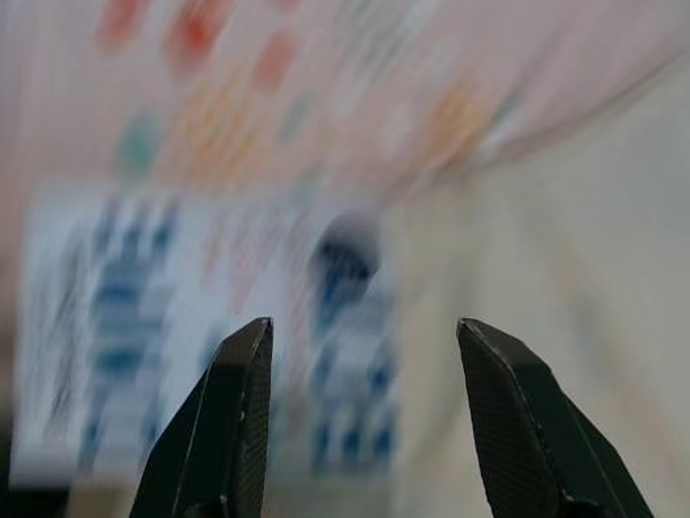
### Check whether the distance from the camera to the spot at pixel [472, 1] exceeds 800 mm. Return JSON.
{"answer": false}

### Check whether the distance from the camera to the spot at pixel [120, 55] exceeds 600 mm. Return JSON.
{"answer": false}

### Check whether the distance from the camera to the spot at pixel [325, 113] exceeds 100 mm. Return JSON.
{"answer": true}

### Check whether the distance from the camera to the spot at pixel [617, 78] exceeds 250 mm. Return JSON.
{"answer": true}

### Check whether the distance from the camera to the spot at pixel [589, 45] exceeds 300 mm. Return JSON.
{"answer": true}

